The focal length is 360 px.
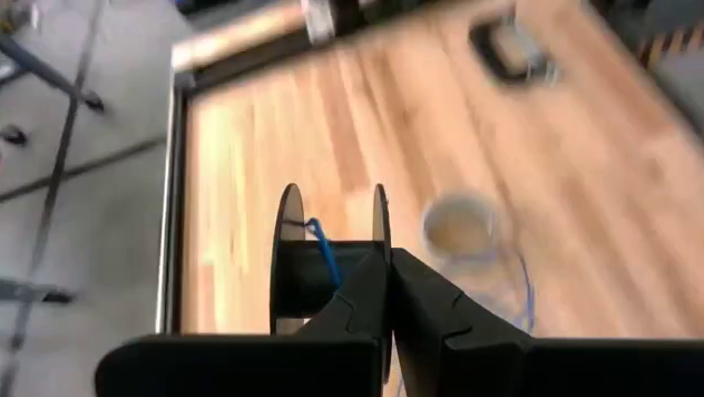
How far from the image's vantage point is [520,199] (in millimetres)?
470

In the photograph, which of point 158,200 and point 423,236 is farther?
point 158,200

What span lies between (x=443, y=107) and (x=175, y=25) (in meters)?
2.329

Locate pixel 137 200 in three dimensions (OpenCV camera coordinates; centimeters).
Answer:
(-101.5, 0.8, 170.7)

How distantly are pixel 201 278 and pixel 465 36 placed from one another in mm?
587

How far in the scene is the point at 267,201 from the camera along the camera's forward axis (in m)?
0.579

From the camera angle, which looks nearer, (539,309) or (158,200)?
(539,309)

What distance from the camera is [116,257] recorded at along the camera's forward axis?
5.237 ft

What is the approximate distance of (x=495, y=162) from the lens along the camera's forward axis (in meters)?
0.502

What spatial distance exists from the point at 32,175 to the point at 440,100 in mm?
2381

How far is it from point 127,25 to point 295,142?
2534 mm

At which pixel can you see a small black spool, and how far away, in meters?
(301, 277), 0.117 meters

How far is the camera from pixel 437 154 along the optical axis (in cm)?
53.2

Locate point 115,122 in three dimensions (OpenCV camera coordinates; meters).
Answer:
(-1.319, -0.425, 2.009)

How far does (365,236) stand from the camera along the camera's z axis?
0.506 m

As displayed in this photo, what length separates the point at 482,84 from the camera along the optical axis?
0.564 metres

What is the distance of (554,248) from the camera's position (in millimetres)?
434

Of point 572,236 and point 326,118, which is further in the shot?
point 326,118
